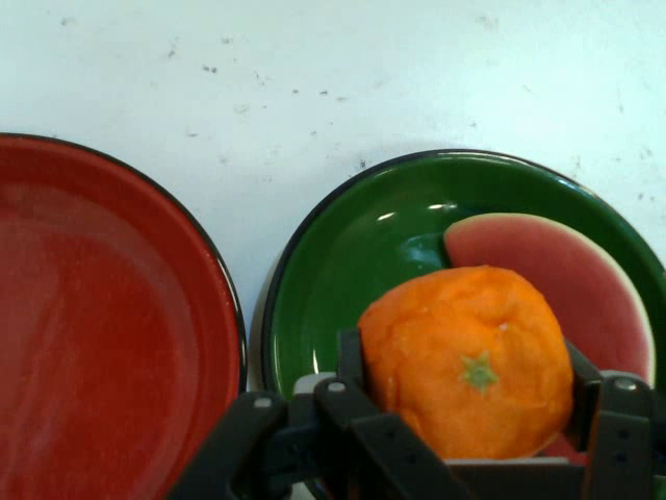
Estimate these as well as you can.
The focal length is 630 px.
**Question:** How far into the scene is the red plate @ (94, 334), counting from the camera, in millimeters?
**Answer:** 320

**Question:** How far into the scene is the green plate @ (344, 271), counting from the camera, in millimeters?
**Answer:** 347

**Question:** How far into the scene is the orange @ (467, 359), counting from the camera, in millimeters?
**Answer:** 149

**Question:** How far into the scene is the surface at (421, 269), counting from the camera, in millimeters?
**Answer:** 357

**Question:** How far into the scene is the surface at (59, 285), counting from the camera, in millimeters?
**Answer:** 326

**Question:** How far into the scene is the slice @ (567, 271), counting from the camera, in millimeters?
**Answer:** 318

